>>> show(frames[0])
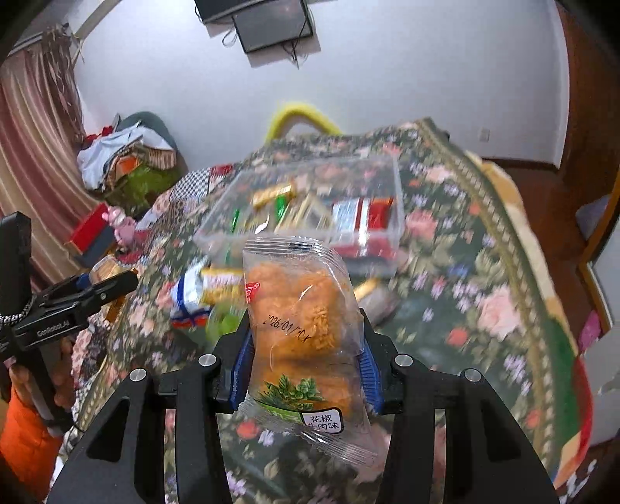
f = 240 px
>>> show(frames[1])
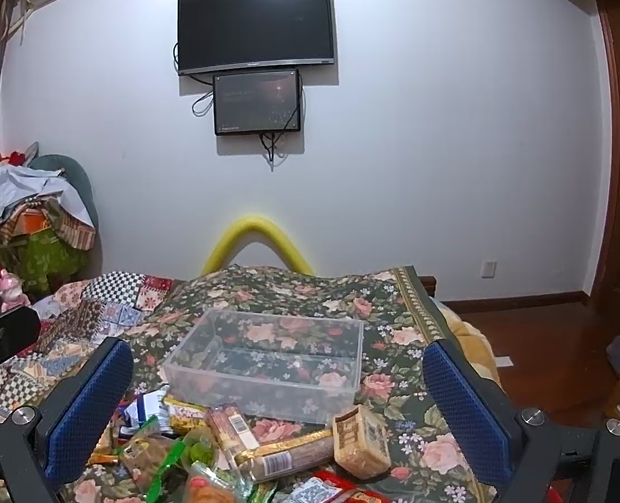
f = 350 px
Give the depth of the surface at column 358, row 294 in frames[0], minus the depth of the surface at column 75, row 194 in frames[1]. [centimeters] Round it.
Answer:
-123 cm
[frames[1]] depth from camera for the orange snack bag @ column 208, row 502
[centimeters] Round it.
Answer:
23 cm
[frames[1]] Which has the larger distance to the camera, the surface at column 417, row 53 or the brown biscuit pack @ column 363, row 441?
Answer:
the surface at column 417, row 53
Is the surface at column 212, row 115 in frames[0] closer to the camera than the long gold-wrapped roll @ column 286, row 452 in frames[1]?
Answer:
no
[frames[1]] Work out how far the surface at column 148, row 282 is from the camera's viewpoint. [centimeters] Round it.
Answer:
108 cm
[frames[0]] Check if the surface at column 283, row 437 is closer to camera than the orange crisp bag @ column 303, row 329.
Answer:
no
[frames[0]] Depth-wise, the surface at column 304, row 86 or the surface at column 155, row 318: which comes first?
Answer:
the surface at column 155, row 318
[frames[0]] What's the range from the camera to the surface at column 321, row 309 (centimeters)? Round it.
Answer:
9 cm
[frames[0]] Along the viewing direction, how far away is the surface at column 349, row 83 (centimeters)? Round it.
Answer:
108 cm
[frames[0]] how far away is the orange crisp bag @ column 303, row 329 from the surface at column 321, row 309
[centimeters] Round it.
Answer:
1 cm
